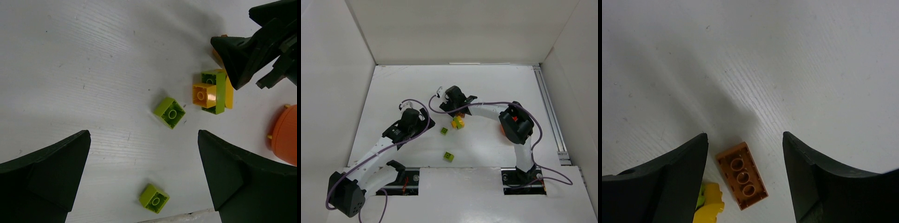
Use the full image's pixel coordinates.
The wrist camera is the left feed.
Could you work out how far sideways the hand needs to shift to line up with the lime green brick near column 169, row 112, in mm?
Right 33 millimetres.

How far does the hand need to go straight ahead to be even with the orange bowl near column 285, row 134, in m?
Approximately 0.133 metres.

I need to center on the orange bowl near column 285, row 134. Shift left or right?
Right.

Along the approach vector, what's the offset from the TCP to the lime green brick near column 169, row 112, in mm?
Approximately 75 millimetres.

